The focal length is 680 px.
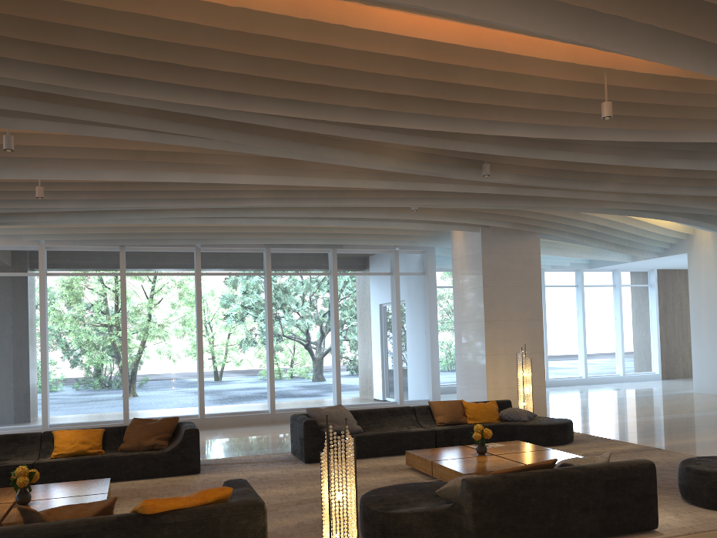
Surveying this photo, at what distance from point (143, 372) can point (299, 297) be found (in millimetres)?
3385

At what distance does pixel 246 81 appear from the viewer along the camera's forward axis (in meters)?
5.46

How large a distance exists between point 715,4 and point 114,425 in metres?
11.4

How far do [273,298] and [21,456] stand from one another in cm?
638

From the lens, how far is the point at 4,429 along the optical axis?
12.1 m

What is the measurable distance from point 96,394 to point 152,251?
2894 millimetres

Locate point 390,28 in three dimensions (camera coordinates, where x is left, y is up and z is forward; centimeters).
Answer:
(-24, 179, 524)

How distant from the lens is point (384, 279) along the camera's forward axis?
14.7m

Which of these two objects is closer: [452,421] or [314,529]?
[314,529]

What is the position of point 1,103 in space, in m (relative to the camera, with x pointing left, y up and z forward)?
(2.74, 1.26, 5.40)

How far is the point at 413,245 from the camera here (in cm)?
1412

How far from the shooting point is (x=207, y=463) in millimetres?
9098

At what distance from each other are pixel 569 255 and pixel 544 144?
34.4 ft

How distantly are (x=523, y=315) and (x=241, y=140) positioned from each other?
7.72m

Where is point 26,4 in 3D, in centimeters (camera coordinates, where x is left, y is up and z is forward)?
(210, 167, 450)

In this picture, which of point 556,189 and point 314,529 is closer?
point 314,529

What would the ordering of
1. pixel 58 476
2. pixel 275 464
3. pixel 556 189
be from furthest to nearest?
pixel 556 189
pixel 275 464
pixel 58 476

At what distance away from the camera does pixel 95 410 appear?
1267 centimetres

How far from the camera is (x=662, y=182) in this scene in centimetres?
926

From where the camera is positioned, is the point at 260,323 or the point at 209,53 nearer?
the point at 209,53

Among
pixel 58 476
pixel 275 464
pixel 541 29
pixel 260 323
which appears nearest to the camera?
pixel 541 29

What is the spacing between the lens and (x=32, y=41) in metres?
4.77

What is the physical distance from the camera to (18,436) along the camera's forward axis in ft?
27.7
